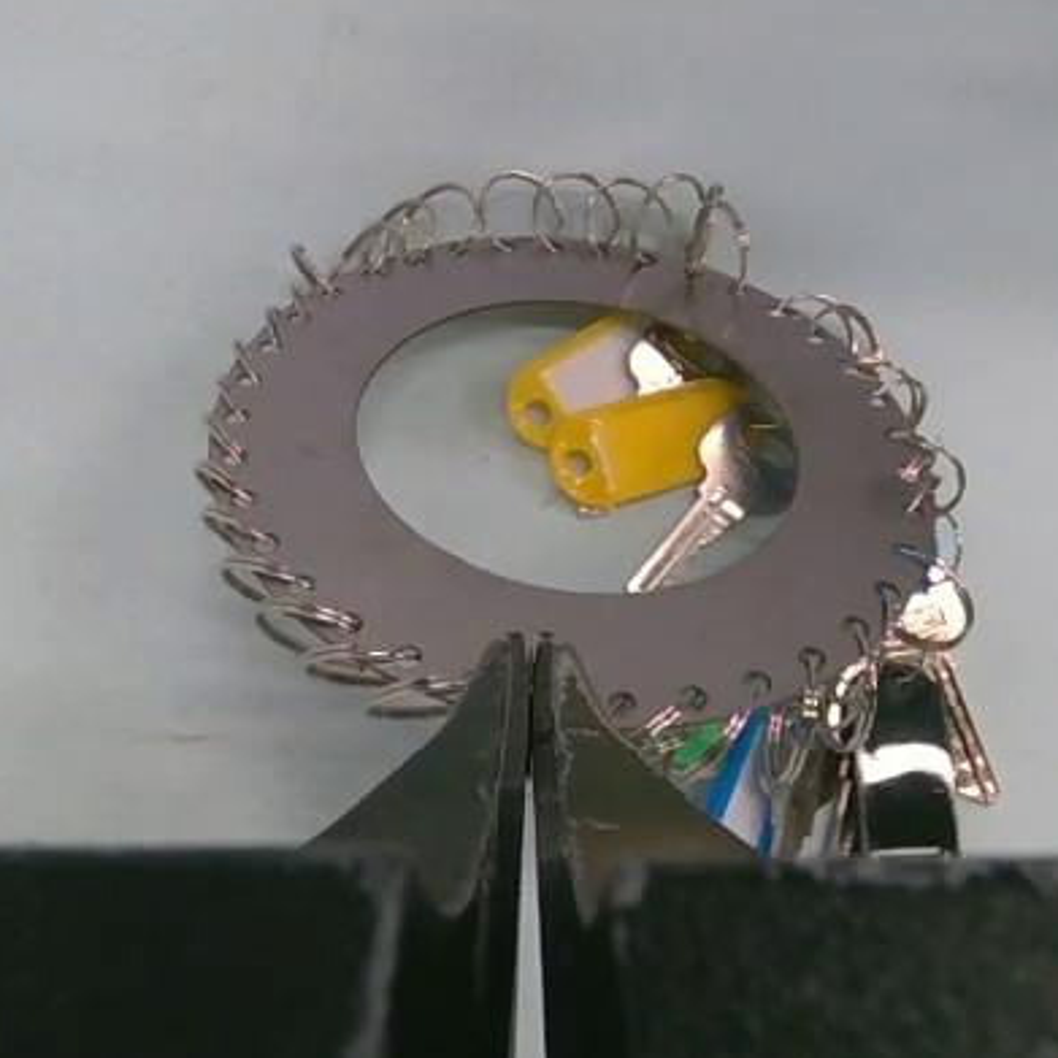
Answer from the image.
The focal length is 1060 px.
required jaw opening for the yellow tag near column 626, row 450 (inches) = 0.8
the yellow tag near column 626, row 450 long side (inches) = 1.4
